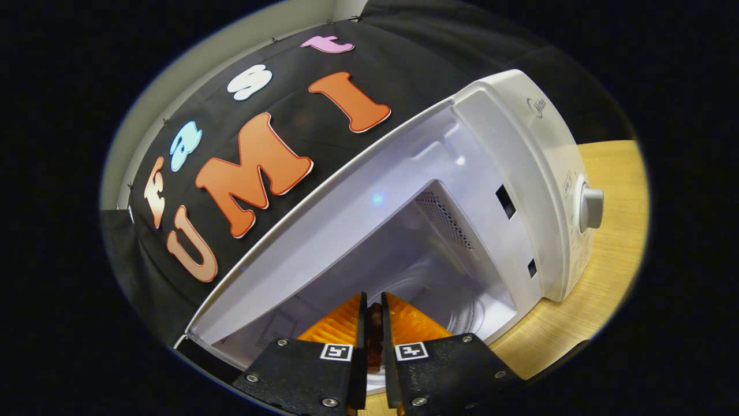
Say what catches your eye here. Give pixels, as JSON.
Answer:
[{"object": "wooden table", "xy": [612, 255]}, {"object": "white microwave", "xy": [519, 173]}]

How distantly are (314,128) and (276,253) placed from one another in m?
0.521

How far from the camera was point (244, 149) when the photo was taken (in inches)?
17.58

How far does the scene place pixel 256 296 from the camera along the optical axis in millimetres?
70

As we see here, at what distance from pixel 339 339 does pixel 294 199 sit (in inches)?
18.60

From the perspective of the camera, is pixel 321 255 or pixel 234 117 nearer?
pixel 321 255

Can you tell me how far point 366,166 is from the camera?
0.221ft

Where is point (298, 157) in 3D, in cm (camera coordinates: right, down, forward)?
(-20.9, -17.7, 47.4)

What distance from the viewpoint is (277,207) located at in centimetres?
47.9

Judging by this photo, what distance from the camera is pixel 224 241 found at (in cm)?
45.9

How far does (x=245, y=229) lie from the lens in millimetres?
471

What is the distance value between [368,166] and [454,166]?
0.037 m

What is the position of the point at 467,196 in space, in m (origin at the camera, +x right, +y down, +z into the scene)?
(0.043, -0.008, 0.074)

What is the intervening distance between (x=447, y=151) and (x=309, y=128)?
1.711 ft

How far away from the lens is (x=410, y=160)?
2.71 inches

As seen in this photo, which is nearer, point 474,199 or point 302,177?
point 474,199

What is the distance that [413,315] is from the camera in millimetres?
92
